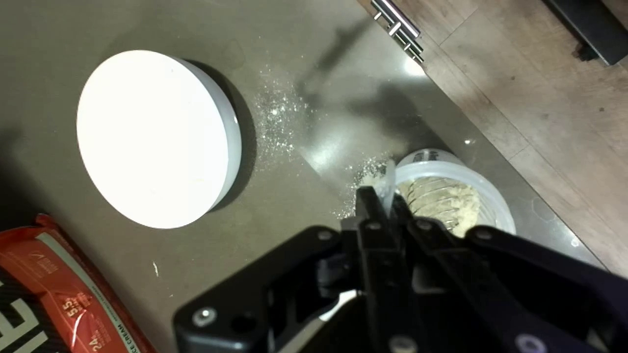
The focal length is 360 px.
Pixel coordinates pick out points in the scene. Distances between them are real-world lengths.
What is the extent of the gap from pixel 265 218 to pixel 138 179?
134 millimetres

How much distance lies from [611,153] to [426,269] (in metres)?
1.28

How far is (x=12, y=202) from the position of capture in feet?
1.64

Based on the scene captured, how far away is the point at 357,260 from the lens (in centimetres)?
11.9

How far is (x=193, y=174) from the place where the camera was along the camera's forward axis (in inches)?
13.75

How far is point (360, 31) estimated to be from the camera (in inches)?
12.60

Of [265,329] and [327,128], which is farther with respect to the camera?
[327,128]

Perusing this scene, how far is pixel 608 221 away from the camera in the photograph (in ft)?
3.65

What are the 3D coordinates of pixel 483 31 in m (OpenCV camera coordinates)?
(0.500, -0.437, 1.078)

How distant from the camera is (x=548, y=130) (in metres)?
1.10

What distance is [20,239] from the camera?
44.1 centimetres

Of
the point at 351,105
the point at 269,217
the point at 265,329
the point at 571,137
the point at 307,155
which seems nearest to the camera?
the point at 265,329

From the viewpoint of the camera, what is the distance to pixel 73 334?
16.21 inches

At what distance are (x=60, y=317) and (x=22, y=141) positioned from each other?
23.4cm

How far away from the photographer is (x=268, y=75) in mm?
354

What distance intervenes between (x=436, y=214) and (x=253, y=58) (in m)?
0.23

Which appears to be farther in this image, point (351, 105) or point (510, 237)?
point (351, 105)

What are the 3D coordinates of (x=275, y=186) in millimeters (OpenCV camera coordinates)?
(-43, 9, 381)

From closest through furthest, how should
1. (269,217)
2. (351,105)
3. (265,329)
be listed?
(265,329)
(351,105)
(269,217)

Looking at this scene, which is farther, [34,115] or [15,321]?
[34,115]

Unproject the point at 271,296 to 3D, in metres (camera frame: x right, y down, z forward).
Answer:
(-0.012, 0.032, 0.095)

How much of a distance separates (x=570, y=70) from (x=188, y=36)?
43.61 inches

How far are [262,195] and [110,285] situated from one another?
10.73 inches
